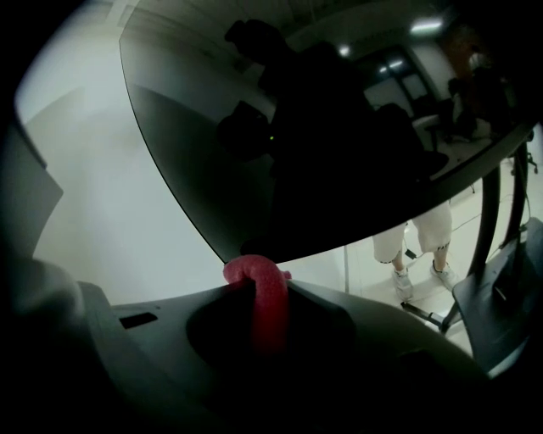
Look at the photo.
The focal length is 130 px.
**Question:** distance camera the surface at x=357, y=264
Tell me briefly.
**Answer:** Maybe 1.008 meters.

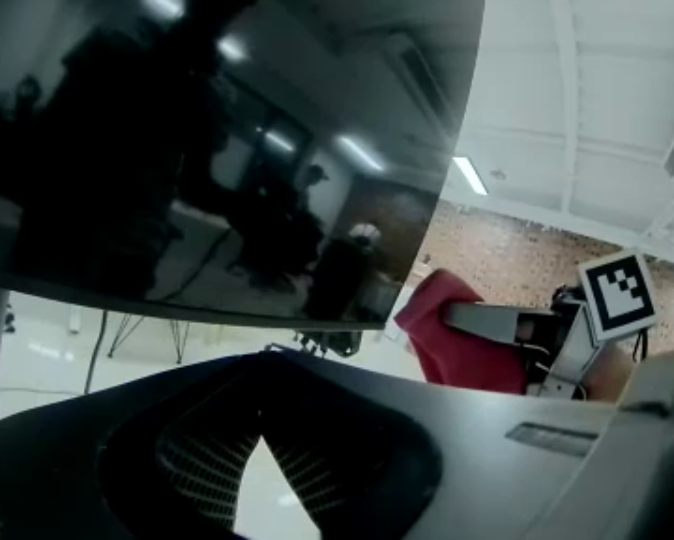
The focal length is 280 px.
**Question:** distance camera the red cloth at x=446, y=329
Tell me briefly.
**Answer:** Maybe 0.299 meters.

